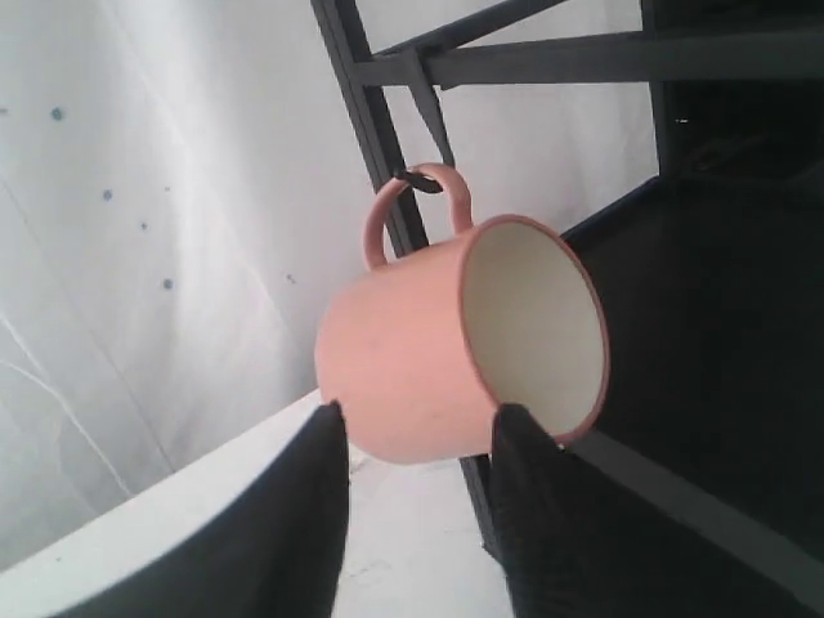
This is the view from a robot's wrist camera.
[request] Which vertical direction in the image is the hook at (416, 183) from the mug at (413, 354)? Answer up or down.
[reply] up
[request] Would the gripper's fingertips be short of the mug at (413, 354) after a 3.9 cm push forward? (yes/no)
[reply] yes
